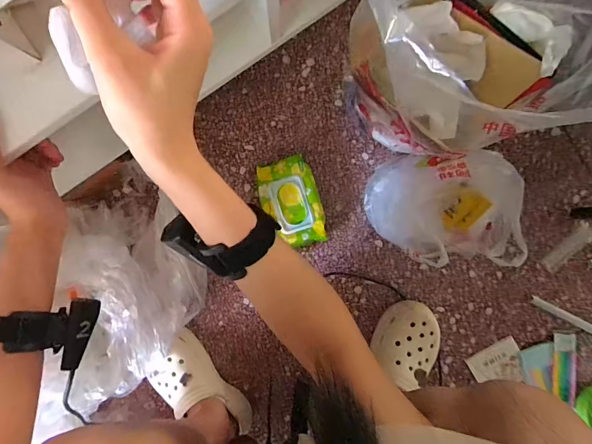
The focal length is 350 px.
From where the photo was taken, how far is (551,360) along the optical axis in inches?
29.80

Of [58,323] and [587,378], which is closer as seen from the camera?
[58,323]

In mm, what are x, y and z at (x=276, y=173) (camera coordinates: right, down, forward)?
(-37, -88, 637)

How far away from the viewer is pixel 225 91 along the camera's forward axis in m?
0.651

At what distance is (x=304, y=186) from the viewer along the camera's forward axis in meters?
0.635

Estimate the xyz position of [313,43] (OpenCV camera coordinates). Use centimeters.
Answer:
(3.2, -33.5, 66.0)

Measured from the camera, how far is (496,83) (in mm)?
491

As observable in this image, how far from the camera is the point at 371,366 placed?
309 millimetres

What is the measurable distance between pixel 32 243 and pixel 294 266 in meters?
0.260

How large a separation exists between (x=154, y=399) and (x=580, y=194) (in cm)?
96.5

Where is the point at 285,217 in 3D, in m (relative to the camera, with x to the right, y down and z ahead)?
(-0.020, -0.009, 0.640)

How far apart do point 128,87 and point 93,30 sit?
0.099 feet

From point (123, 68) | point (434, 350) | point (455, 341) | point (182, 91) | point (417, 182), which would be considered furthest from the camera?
point (455, 341)

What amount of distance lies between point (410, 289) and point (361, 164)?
26.7 cm

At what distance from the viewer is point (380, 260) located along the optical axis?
0.708 m

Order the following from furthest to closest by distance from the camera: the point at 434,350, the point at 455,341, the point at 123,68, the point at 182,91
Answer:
the point at 455,341 > the point at 434,350 > the point at 182,91 > the point at 123,68

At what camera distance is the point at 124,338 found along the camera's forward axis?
540 millimetres

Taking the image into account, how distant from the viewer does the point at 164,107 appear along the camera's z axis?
0.202 meters

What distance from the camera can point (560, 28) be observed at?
35.6cm

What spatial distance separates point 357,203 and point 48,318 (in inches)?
20.76

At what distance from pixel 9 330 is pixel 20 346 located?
1.8 cm

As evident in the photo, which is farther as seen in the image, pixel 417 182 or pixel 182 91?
pixel 417 182

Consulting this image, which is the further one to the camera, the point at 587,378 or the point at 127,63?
the point at 587,378
